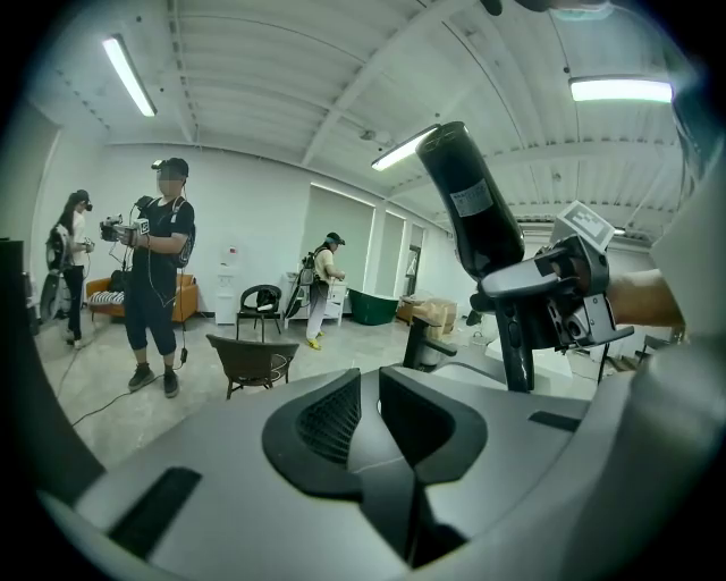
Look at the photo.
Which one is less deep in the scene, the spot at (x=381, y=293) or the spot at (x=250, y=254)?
Should be the spot at (x=250, y=254).

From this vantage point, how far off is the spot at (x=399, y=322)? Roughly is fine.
3.7 meters or so.

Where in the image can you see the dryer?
(x=472, y=216)

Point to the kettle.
I can't find the kettle in this picture.

